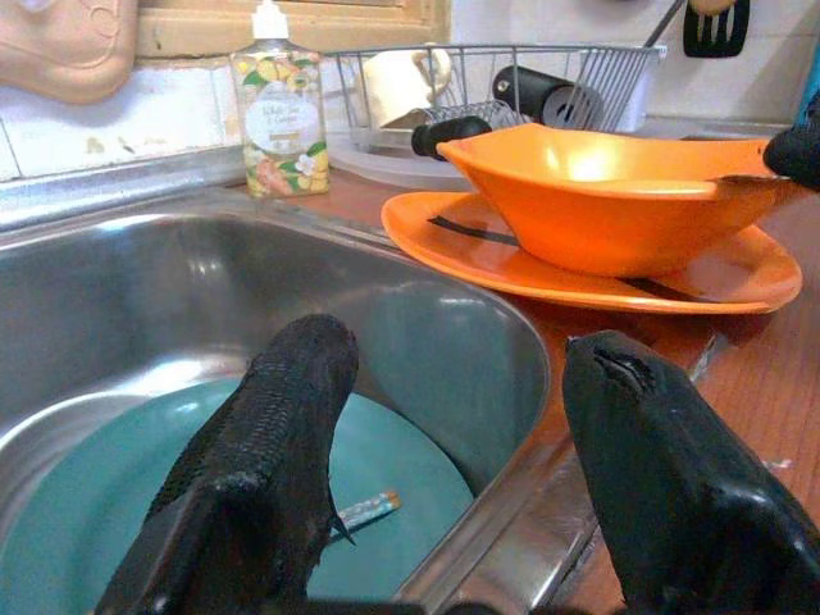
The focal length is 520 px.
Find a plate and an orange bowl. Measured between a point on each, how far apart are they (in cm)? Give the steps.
Plate: pixel (454, 231), depth ≈ 33.8 cm
Orange bowl: pixel (598, 204), depth ≈ 21.8 cm
Offset in the image plane ≈ 5.2 cm
Depth offset = 33.8 − 21.8 = 12.0 cm
Straight-line distance = √(offset in the image plane² + depth offset²) = √(5.2² + 12.0²) = 13.1 cm
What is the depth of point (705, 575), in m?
0.062
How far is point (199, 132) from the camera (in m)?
0.519
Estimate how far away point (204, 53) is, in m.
0.509
